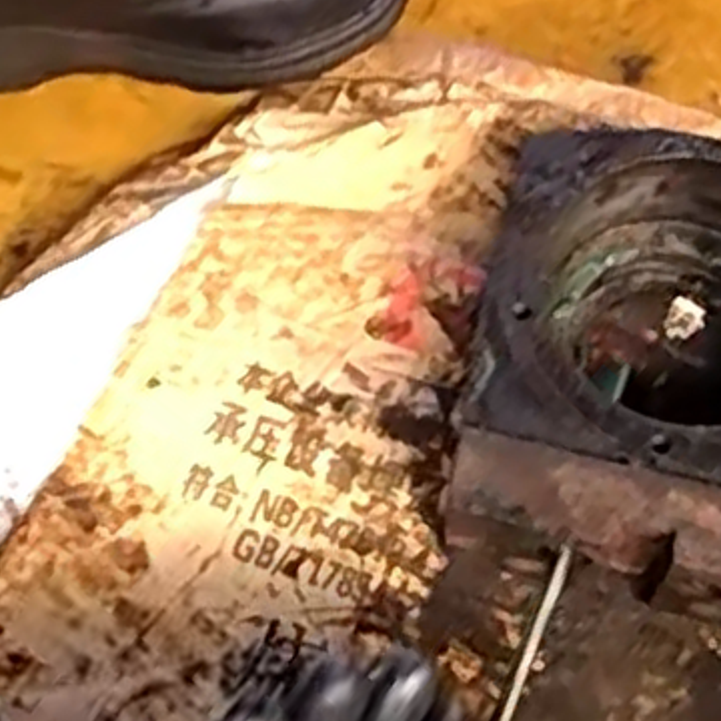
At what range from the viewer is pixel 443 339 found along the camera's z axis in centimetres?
56.7

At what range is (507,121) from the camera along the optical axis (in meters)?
0.596

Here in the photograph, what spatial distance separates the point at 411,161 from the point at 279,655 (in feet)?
0.763

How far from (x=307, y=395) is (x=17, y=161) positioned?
19.6 cm

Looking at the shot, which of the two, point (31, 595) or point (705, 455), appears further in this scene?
point (31, 595)

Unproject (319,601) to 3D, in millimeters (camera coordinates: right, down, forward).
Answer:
(-16, 99, 527)

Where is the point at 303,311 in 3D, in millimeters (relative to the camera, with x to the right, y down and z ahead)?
(-25, -22, 571)

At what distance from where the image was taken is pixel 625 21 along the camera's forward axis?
649 millimetres

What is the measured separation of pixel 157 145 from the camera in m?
0.637

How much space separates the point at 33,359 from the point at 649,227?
27.9 cm

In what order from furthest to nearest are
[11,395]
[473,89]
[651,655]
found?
[473,89] > [11,395] > [651,655]

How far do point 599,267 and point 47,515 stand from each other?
25.8 cm

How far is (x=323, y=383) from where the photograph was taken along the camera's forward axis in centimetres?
55.7

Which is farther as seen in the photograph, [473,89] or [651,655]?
[473,89]

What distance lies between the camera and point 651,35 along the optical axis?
2.116 ft

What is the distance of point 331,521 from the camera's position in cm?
54.1

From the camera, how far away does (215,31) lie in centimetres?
62.3

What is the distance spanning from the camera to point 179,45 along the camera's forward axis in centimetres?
63.1

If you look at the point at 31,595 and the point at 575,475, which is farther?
the point at 31,595

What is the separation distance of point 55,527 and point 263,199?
0.171 metres

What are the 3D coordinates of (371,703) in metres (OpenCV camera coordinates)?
(0.004, 0.112, 0.419)

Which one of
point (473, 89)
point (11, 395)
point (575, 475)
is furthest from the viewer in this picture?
point (473, 89)

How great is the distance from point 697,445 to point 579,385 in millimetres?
50
